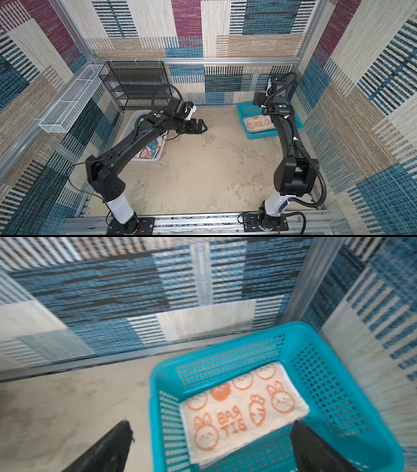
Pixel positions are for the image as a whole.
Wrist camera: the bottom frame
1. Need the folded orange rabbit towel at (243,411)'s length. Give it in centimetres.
25.7
